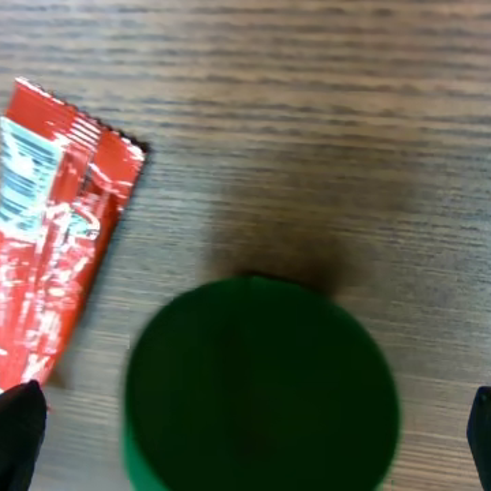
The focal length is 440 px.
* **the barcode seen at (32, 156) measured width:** 1.3 cm.
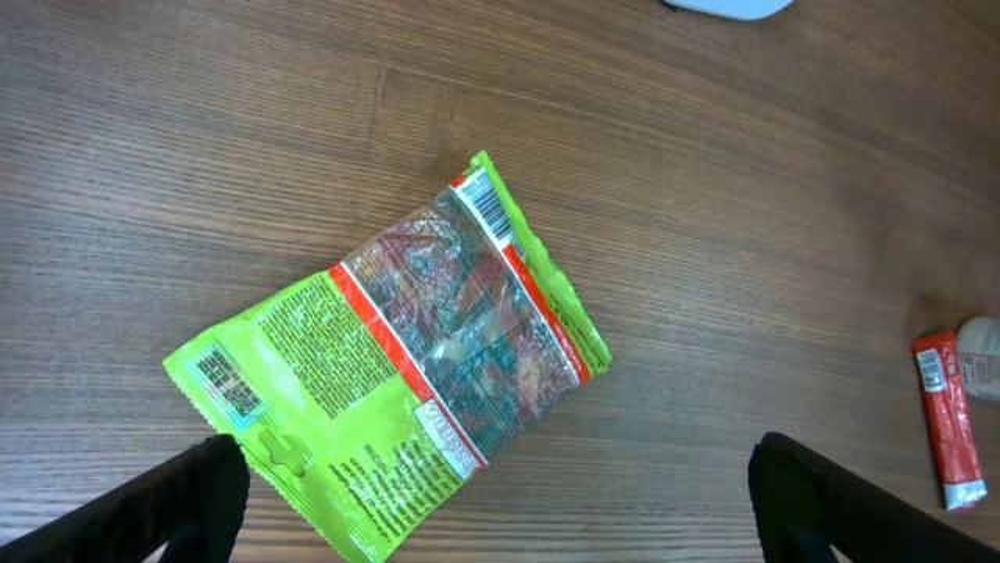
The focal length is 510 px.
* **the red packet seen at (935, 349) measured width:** 3.1 cm.
